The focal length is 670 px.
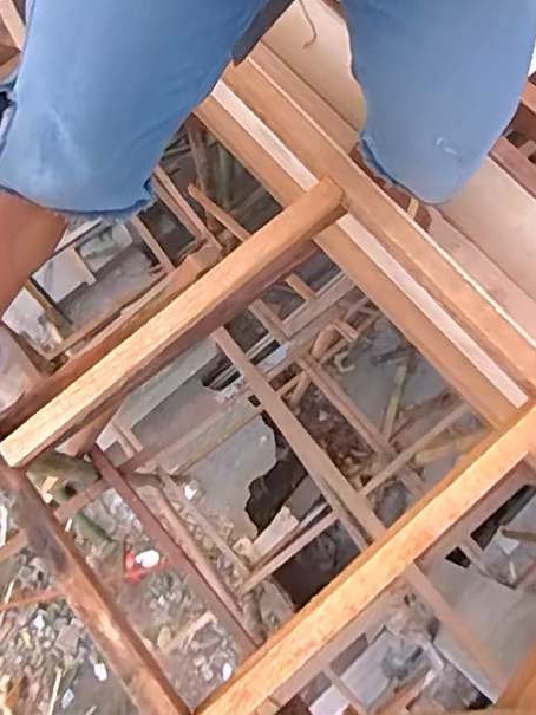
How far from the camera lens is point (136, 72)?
1.833ft

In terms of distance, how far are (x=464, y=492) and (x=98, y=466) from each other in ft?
4.39

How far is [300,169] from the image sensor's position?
3.926ft

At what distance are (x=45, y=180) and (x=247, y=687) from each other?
2.154ft

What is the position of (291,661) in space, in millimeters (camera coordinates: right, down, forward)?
(26, 365, 881)

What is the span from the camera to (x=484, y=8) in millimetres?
578

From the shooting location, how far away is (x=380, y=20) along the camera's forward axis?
604 millimetres

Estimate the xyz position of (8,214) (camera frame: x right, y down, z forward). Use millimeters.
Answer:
(-295, -164, 729)

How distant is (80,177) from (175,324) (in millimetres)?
351

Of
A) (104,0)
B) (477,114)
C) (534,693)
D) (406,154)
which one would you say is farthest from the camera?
(534,693)

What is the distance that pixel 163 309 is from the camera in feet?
3.16

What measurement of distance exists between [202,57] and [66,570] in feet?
2.16

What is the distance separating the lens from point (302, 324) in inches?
85.03

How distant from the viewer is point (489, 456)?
92.1 centimetres

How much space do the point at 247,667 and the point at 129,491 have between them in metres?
1.14

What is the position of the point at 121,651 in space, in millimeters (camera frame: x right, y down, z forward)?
(-184, 356, 874)

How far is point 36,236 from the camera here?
0.76 meters

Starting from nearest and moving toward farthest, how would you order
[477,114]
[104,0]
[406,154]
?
[104,0] < [477,114] < [406,154]

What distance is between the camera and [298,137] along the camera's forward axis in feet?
3.25

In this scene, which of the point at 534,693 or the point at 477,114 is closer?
the point at 477,114

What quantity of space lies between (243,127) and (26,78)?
25.77 inches
